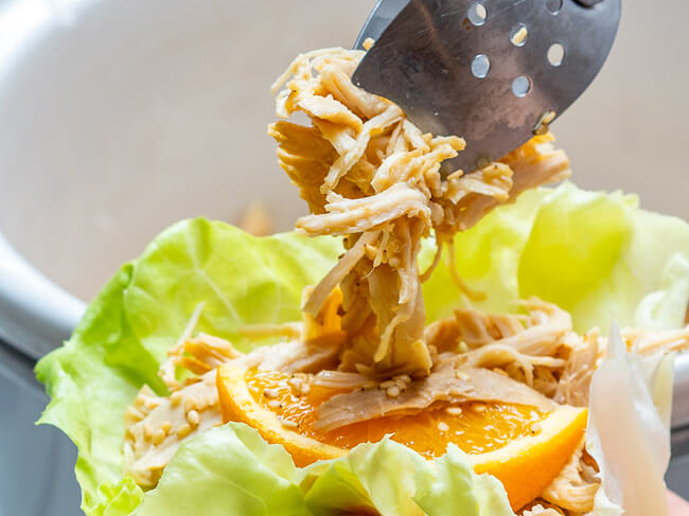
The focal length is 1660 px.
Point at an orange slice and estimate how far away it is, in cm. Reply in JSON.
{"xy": [423, 432], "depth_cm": 31.7}
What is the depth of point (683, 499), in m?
0.371
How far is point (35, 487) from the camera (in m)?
0.372
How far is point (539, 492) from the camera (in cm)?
31.8
